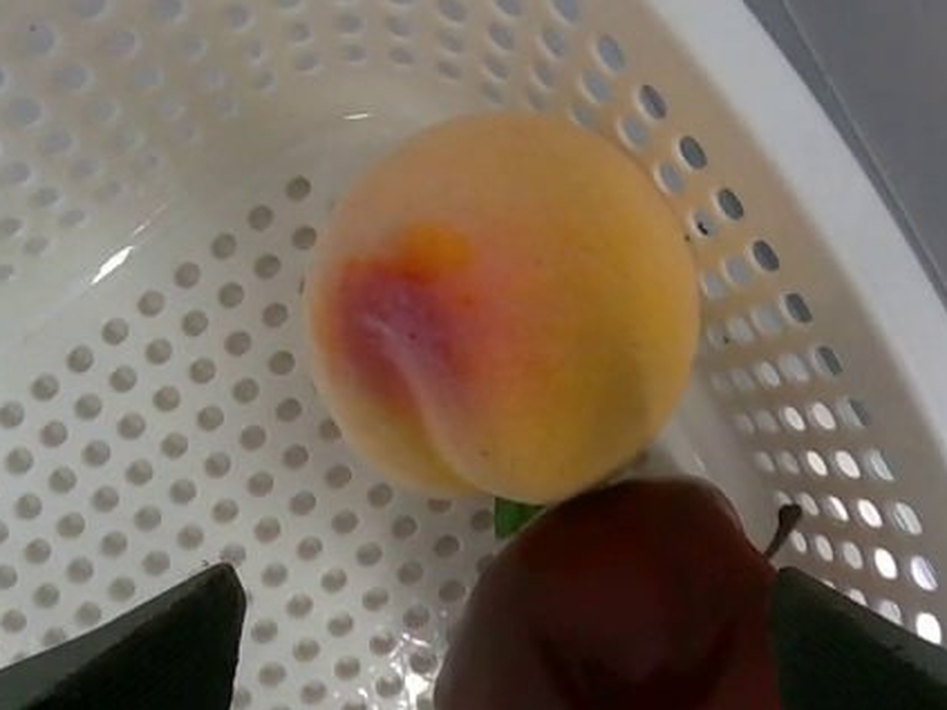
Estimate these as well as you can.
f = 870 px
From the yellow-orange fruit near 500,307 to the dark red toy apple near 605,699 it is 7.5 cm.
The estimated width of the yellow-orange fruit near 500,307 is 7.1 cm.
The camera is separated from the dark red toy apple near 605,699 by 16.4 cm.
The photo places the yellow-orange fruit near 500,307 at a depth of 14.1 cm.
